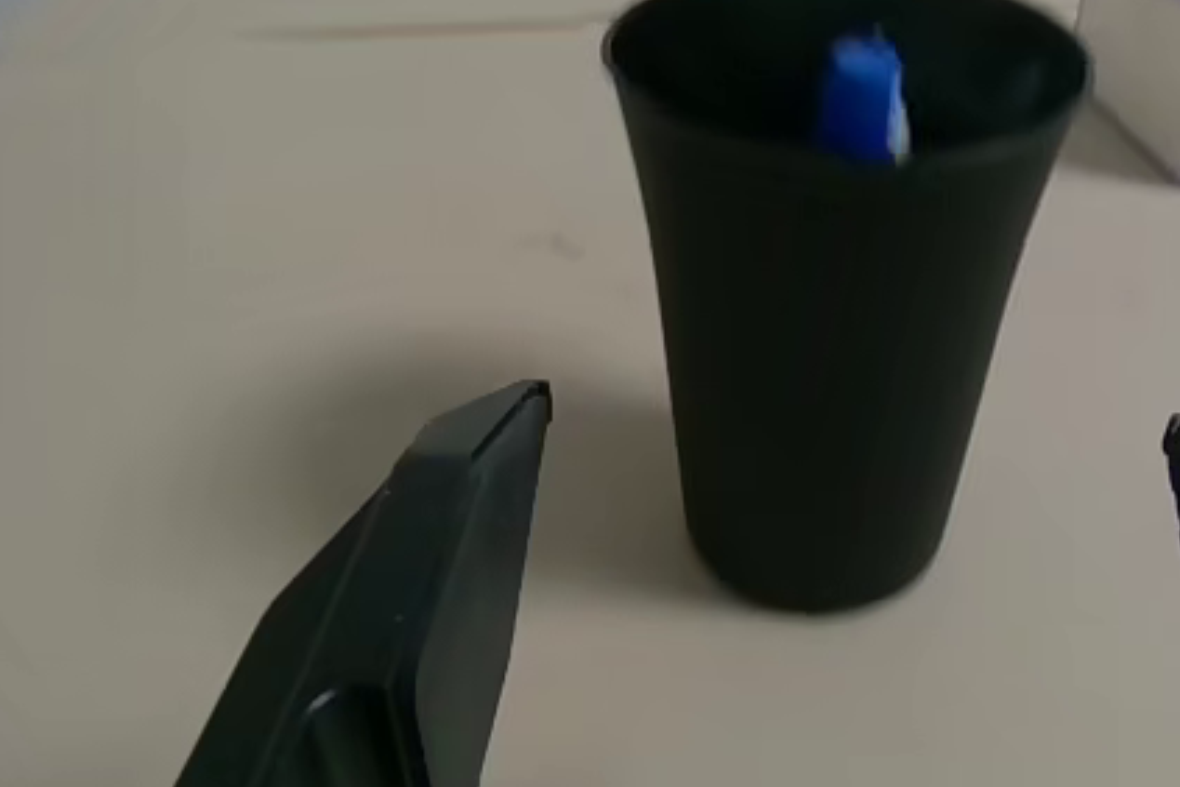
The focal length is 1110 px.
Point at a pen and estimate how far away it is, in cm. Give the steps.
Pixel: (866, 99)
Edge pixels: (821, 94), (902, 94)
Apparent size = 902 - 821 = 81 px
True size ≈ 1.6 cm
Distance = focal length × true size / apparent size = 1110 × 1.6 / 81 = 21.9 cm
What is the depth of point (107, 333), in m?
0.336
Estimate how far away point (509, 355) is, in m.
0.328
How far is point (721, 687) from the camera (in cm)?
24.2
